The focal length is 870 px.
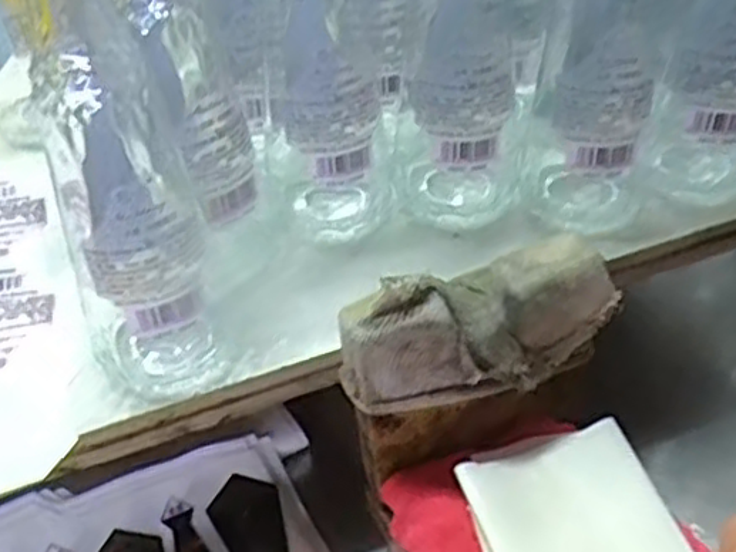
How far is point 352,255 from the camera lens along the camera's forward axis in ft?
1.53

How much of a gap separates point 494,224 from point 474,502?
0.15m

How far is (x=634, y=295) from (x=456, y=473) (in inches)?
11.27

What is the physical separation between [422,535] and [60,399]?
17.5cm

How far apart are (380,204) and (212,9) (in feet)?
0.43

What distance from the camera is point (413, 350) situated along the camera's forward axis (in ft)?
1.26

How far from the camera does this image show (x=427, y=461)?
429mm

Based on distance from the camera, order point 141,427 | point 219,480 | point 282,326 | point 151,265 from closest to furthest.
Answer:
point 151,265
point 141,427
point 282,326
point 219,480

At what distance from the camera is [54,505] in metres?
0.46

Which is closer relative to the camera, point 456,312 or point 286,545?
point 456,312

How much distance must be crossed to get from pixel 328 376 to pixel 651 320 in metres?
0.32

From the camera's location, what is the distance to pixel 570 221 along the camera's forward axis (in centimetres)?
47.6

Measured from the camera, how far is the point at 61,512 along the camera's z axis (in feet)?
1.50

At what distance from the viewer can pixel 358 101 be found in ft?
1.34

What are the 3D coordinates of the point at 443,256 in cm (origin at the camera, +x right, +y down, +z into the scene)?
(4.1, -1.0, 47.2)

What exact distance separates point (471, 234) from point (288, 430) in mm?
154

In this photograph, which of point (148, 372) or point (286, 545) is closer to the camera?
point (148, 372)

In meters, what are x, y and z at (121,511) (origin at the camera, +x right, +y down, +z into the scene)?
(-0.132, 0.126, 0.464)

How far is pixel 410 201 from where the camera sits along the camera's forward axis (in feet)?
1.54

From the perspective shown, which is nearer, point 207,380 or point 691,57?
point 207,380

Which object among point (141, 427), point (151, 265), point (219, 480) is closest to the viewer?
point (151, 265)

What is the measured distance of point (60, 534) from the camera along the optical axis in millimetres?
454

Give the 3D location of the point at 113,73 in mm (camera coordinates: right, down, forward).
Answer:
(-103, -82, 349)
